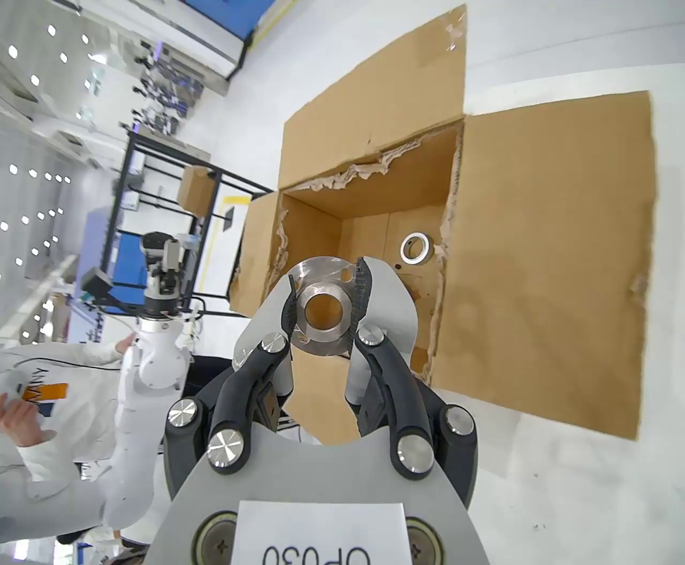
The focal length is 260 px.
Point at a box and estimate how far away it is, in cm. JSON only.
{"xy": [196, 191], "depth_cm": 124.1}
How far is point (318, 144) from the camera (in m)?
0.361
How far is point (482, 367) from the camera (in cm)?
18.3
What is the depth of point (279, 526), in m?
0.065
